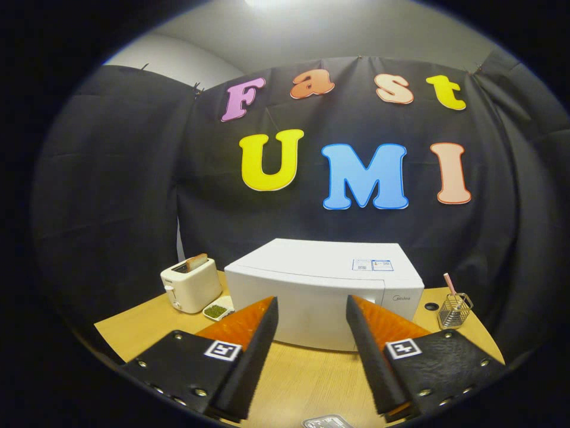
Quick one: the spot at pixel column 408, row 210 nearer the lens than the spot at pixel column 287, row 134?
Yep.
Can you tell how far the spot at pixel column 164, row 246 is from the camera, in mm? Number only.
927
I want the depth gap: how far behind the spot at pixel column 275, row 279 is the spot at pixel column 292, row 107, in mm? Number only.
499
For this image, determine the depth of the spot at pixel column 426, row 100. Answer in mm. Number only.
571
